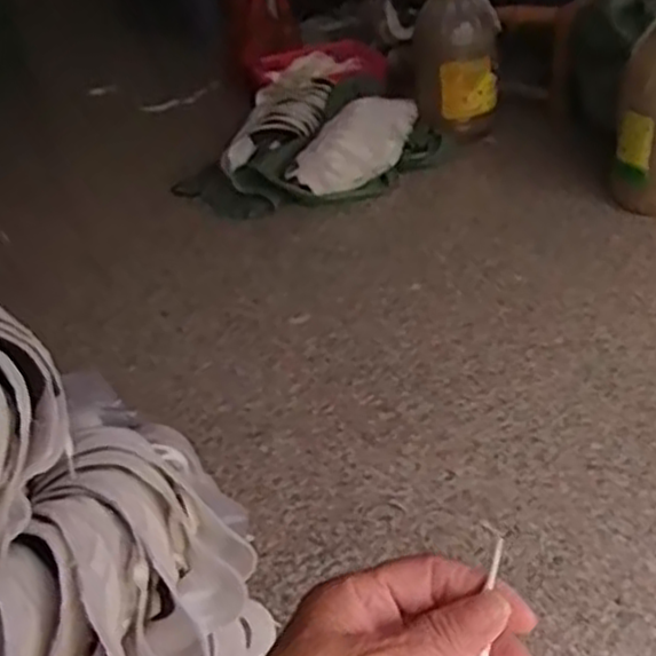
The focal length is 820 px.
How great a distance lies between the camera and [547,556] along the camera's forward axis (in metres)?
0.945

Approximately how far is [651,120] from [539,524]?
0.879 metres

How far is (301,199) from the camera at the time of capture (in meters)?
1.614

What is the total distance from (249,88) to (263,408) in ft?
4.216

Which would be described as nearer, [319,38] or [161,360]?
[161,360]

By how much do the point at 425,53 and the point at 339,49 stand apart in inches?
14.73

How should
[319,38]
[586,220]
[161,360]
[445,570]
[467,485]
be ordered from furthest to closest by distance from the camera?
[319,38], [586,220], [161,360], [467,485], [445,570]

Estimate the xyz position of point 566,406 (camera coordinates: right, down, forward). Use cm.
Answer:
(34.2, 11.4, 115.9)

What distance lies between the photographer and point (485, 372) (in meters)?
1.218

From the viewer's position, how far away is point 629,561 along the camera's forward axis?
93.9cm

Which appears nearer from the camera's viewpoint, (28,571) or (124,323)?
(28,571)

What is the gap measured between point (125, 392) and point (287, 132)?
682 mm

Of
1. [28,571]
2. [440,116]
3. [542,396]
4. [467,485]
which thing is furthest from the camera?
[440,116]

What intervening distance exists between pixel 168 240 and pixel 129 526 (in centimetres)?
91.1

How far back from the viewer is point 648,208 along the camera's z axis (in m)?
1.569

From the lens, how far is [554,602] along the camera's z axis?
0.896m

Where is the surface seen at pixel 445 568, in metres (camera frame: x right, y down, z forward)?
(0.048, 0.098, 0.331)

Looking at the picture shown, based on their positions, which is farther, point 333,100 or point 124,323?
point 333,100

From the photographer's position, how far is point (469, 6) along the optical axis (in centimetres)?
174.0

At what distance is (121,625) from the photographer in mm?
620

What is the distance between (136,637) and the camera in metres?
0.635

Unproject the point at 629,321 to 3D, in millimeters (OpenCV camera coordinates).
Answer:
(487, -11, 1299)

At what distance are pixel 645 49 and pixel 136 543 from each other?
1.277 meters
